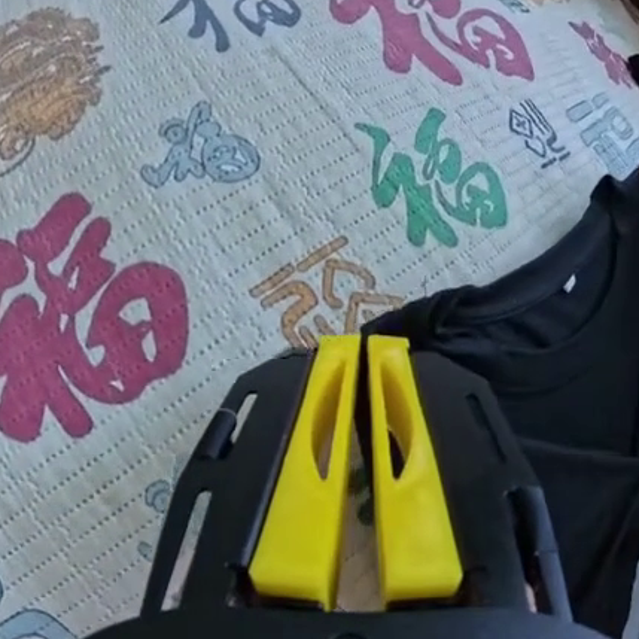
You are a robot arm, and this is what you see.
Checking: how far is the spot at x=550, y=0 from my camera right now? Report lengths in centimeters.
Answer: Around 45.1 centimeters
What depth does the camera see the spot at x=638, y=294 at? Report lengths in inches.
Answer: Around 12.1 inches
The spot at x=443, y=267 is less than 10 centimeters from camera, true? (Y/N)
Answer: N
